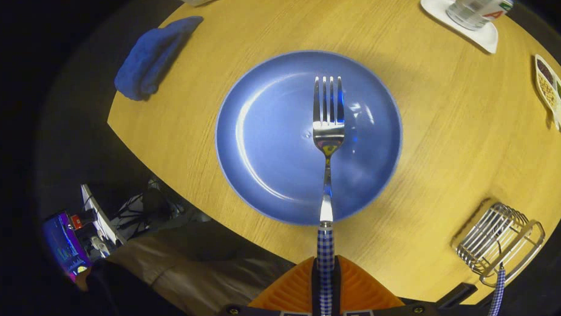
The fork seen at <327, 131> or the spot at <410, 228>: which one is nearer the camera? Format: JSON
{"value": "fork seen at <327, 131>"}
How far away does the blue plate seen at <265, 137> sit from the point where this was shot (meters)? Roughly is fine. Format: JSON
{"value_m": 0.23}
Distance of the spot at <175, 156> from the lens (meters)? Roughly is fine. Format: JSON
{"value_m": 0.30}
Looking at this photo, what's the depth of the spot at <435, 75> (meters)? Roughly is fine. Format: JSON
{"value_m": 0.17}
